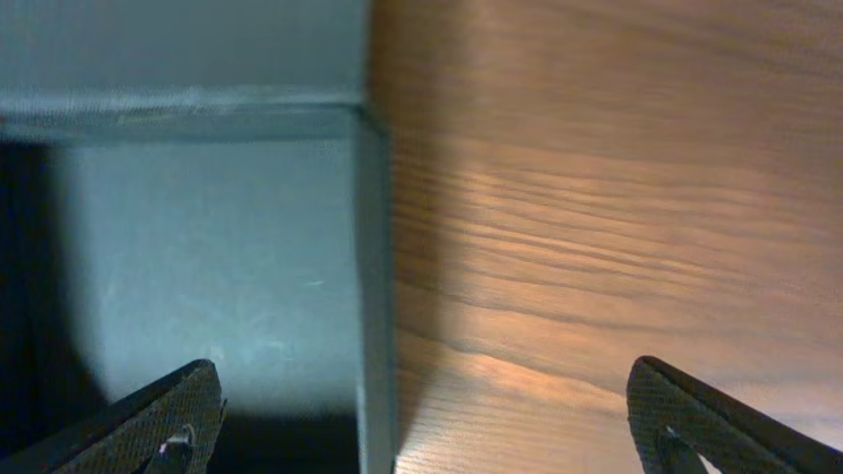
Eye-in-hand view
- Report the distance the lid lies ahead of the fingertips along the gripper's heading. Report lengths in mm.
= 75
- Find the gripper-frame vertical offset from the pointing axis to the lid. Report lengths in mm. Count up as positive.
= +67
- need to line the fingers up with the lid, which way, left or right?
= left
